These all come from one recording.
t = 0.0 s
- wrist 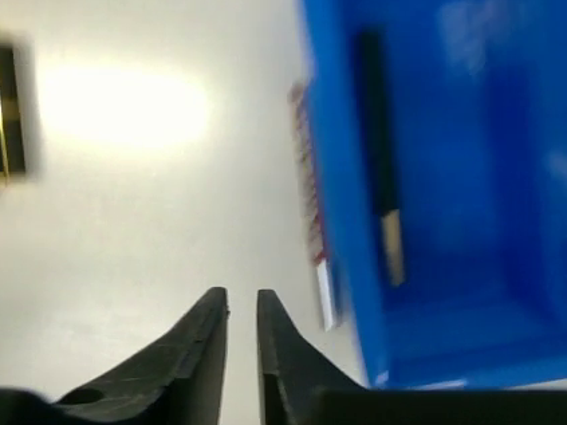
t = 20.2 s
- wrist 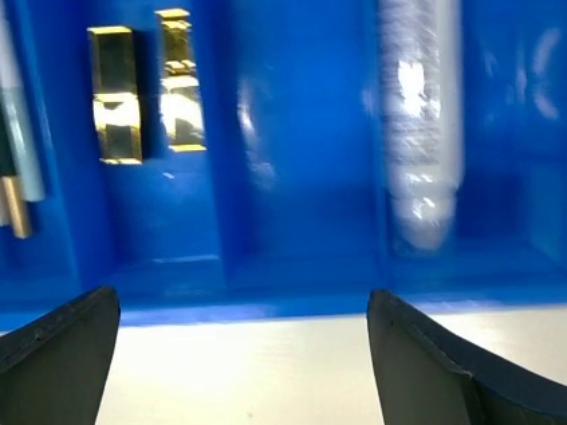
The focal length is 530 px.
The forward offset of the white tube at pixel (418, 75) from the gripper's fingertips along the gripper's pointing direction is 0.136 m.
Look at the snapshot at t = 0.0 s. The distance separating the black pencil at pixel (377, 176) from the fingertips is 0.145 m.
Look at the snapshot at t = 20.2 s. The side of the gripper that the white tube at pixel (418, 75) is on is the right.
